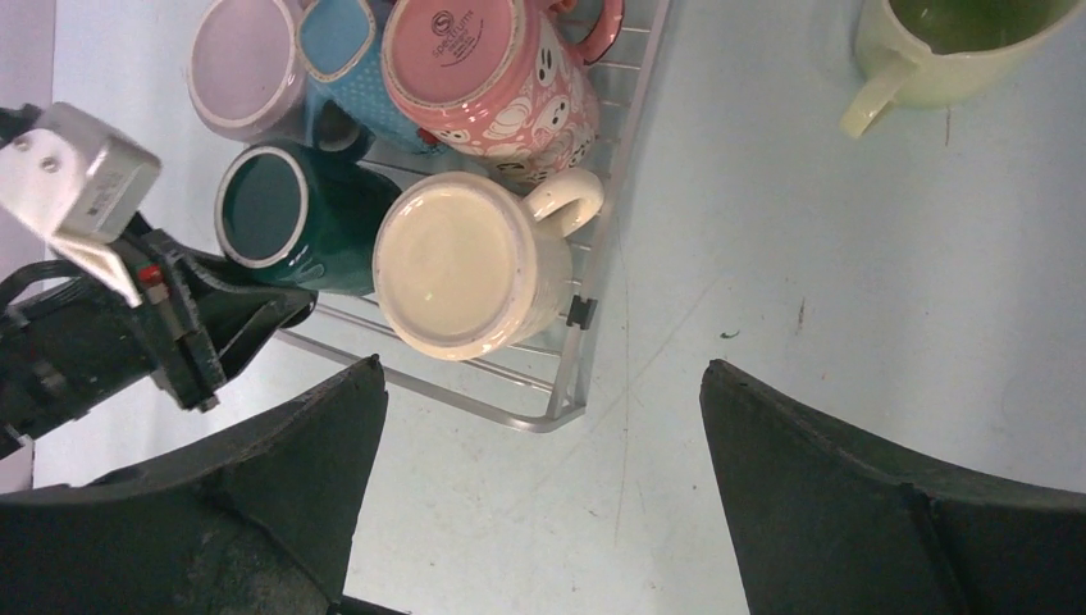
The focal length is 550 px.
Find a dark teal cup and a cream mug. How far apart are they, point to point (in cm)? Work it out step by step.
Dark teal cup: pixel (304, 204), depth ≈ 29.8 cm
Cream mug: pixel (473, 259), depth ≈ 29.1 cm
Difference across the image ≈ 9.8 cm
Depth difference = 29.8 - 29.1 = 0.7 cm
Total distance = √(difference across the image² + depth difference²) = √(9.8² + 0.7²) = 9.8 cm
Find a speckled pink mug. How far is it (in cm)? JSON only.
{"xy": [480, 63], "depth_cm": 25.5}
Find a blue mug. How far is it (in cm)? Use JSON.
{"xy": [341, 26], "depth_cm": 29.9}
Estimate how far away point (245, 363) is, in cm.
33.0
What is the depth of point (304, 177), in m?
0.30
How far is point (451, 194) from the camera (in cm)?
29.4
